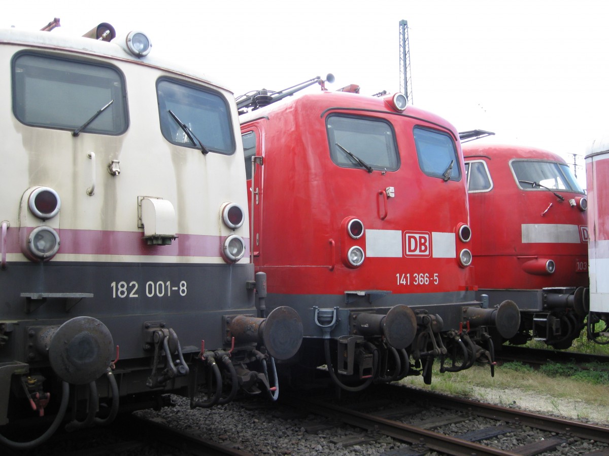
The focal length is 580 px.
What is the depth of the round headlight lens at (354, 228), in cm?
587.9
